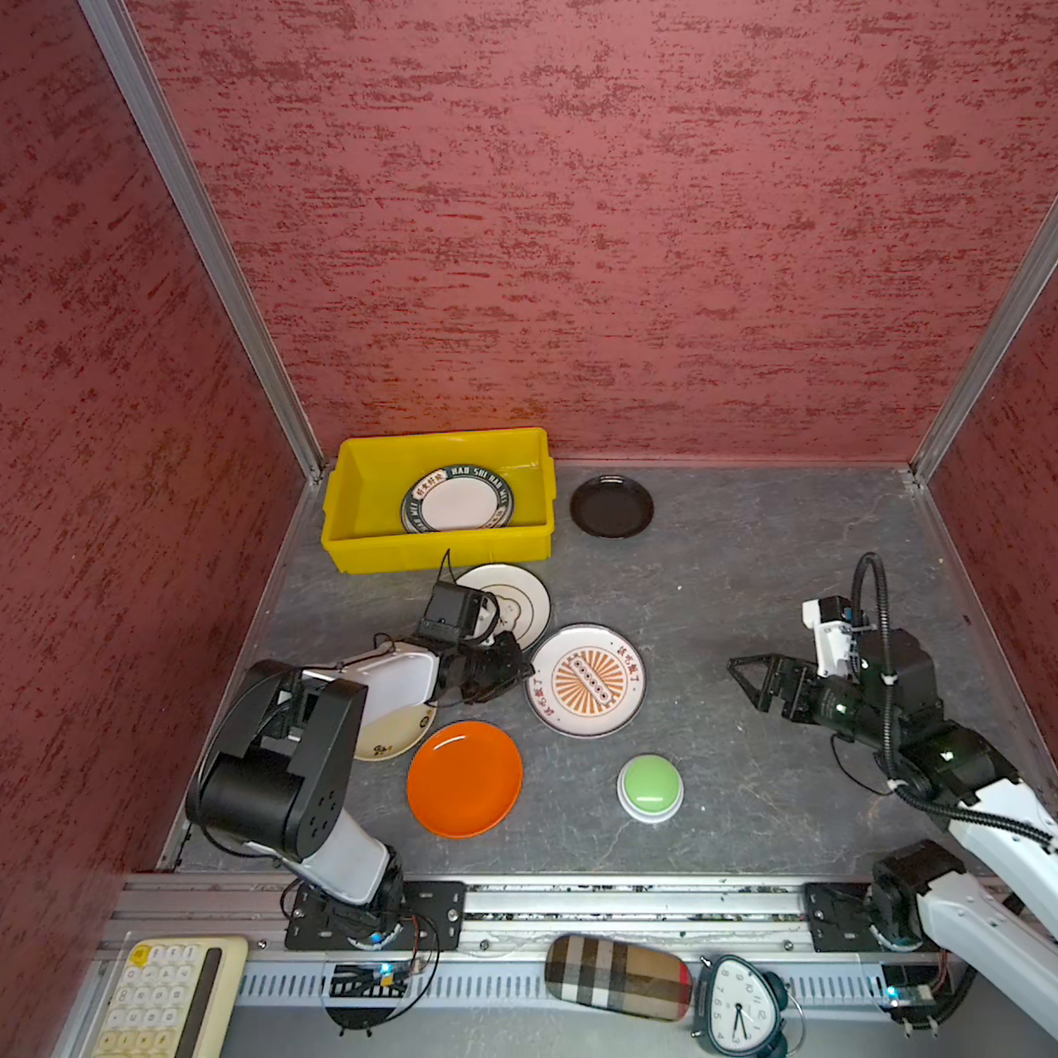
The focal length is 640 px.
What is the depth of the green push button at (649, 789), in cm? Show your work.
Edge pixels: (614, 789), (684, 789)
Actual size ≈ 9.1 cm
Size in the image = 684 − 614 = 70 px
Distance from the camera = focal length × actual size ÷ size in the image = 640 × 9.1 ÷ 70 = 83.2 cm
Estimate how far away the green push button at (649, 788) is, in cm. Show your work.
Edge pixels: (649, 754), (649, 823)
Actual size ≈ 8.8 cm
Size in the image = 823 − 754 = 69 px
Distance from the camera = focal length × actual size ÷ size in the image = 640 × 8.8 ÷ 69 = 81.6 cm
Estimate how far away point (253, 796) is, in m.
0.453
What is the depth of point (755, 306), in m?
1.016
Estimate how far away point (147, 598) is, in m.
0.814
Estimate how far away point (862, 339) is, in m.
1.072
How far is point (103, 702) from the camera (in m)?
0.736
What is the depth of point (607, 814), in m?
0.833
